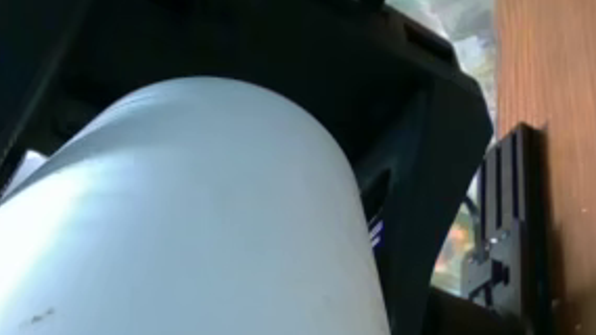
The real-world distance between the spot at (239, 170) and the spot at (13, 55) is approximately 43mm.
The 3D distance between the spot at (116, 296) and the spot at (176, 254) comes to 10mm.
Seen from the camera, the spot at (222, 266) lies at a depth of 79mm.
